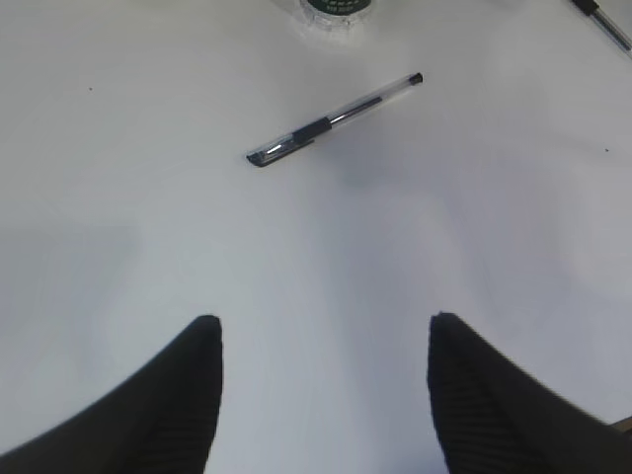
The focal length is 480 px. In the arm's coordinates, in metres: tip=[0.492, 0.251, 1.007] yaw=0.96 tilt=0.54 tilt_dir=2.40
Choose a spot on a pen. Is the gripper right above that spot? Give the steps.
Pen: pixel (262, 157)
Where the gripper would land: (294, 317)
Gap right in the image ~ -0.027 m
Gap up in the image ~ 0.117 m
Image right, in the arm's axes = (cos(yaw), sin(yaw)) = (cos(0.96), sin(0.96)) = (0.574, 0.819)
Image up, in the arm's axes = (-sin(yaw), cos(yaw)) = (-0.819, 0.574)
Move = gap right * image right + gap up * image up = -0.027 * (0.574, 0.819) + 0.117 * (-0.819, 0.574) = (-0.111, 0.045) m
Target = tip + move = (0.492, 0.251) + (-0.111, 0.045) = (0.381, 0.296) m
Distance to move = sqrt((-0.111)**2 + 0.045**2) = 0.120 m
Lined up (within 0.02 m)? 0.120 >= 0.02, so no
